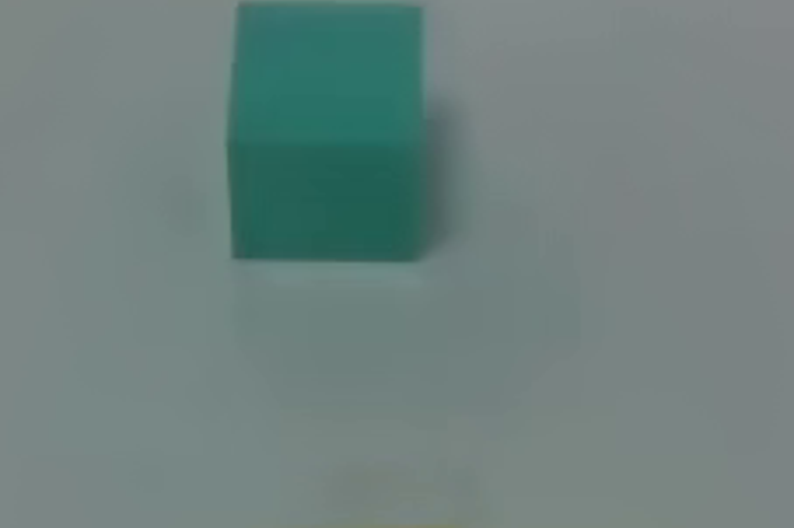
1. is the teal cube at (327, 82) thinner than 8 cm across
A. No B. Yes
B. Yes
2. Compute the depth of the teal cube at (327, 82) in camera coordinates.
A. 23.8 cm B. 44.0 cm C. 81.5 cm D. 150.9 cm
B. 44.0 cm
